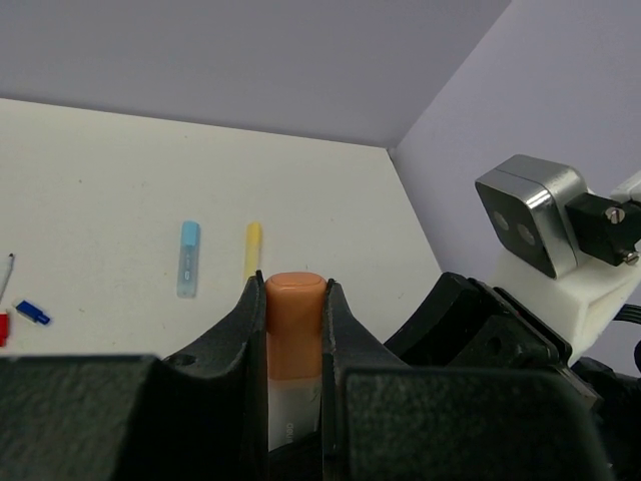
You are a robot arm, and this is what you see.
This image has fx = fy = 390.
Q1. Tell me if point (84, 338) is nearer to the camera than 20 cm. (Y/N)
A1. N.

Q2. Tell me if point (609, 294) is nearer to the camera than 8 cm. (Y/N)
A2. N.

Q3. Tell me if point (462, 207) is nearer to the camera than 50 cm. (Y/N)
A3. N.

